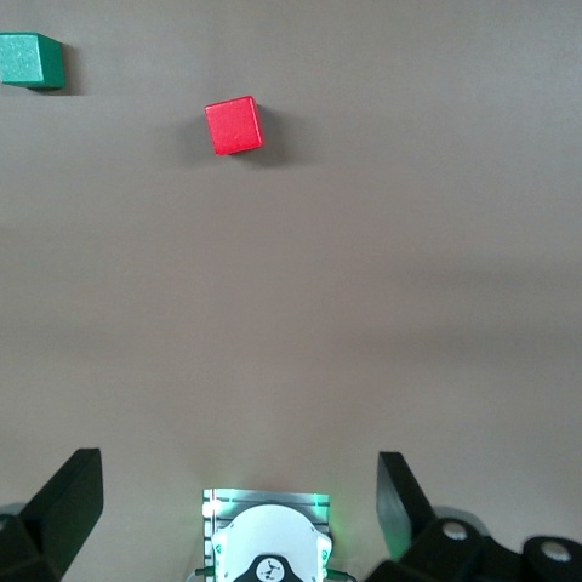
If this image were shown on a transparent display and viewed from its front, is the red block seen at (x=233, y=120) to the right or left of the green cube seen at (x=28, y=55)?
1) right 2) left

1

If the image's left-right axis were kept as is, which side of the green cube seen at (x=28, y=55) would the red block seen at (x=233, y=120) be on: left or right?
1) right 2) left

1

